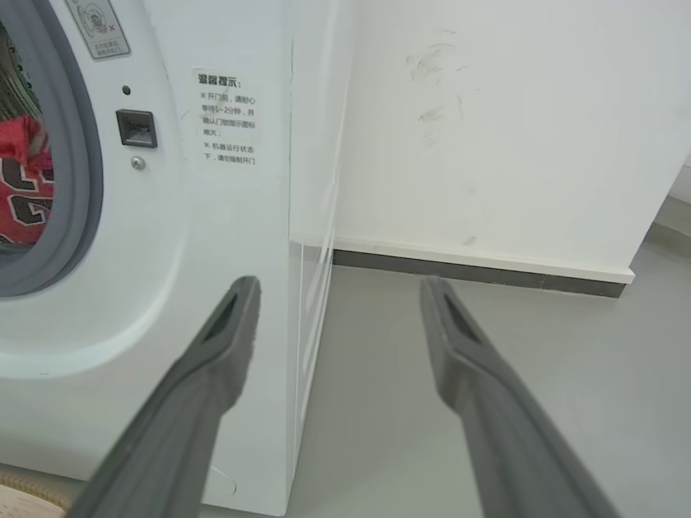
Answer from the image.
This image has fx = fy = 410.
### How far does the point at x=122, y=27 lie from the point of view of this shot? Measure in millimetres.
215 millimetres

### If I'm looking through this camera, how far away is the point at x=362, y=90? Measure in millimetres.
782 millimetres

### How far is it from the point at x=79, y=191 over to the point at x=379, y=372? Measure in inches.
22.1 inches

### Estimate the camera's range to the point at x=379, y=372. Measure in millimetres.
715 millimetres

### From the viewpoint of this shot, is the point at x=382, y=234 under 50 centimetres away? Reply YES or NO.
NO

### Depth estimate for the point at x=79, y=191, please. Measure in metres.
0.271 metres

